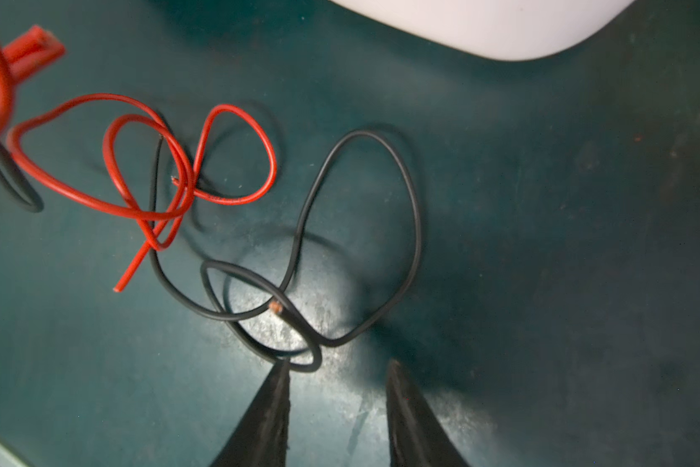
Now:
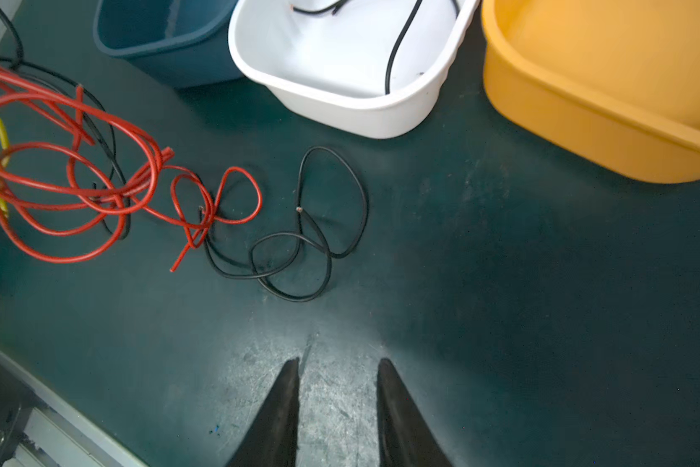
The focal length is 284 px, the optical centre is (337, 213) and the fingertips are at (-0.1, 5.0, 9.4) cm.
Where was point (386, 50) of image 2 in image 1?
out of view
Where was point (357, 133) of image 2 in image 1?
[457, 45]
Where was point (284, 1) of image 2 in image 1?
out of view
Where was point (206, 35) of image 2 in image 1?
out of view
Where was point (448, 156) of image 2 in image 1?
[642, 101]
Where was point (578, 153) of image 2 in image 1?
out of view
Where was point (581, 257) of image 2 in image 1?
out of view
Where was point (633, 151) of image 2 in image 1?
out of view
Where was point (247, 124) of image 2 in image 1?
[243, 25]
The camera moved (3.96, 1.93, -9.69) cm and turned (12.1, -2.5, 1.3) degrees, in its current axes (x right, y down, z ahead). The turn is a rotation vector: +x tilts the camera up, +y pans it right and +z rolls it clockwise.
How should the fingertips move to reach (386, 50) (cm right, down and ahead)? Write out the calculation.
In image 1: out of view, so can't triangulate
Depth ≈ 23.9 cm
Right of the camera ≈ 4.1 cm
Down from the camera ≈ -12.9 cm
From the fingertips = (right, down, depth) - fingertips = (4.1, -12.9, 23.9) - (-0.1, 5.0, 9.4) = (4.2, -17.9, 14.5) cm
Between the fingers? no
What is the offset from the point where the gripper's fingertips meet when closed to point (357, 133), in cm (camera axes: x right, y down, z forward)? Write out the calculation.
In image 1: (457, 45)
Lens distortion: small
Without the rotation = (457, 45) rotated by (-12.1, 2.5, -1.3) degrees = (457, 113)
Parallax in x = 457 - 357 = 100 px
Pixels from centre = 457 - 337 = 120 px
Depth = (focal length · move right - pixels from centre · move ahead) / parallax = (284 · 3.96 - 120 · (-9.69)) / 100 = (1124.64 - (-1162.8)) / 100 = 2287.44 / 100 = 22.9 cm
Right of the camera ≈ 1.6 cm
Down from the camera ≈ -6.1 cm
From the fingertips = (right, down, depth) - fingertips = (1.6, -6.1, 22.9) - (-0.1, 5.0, 9.4) = (1.7, -11.1, 13.5) cm
Between the fingers? no
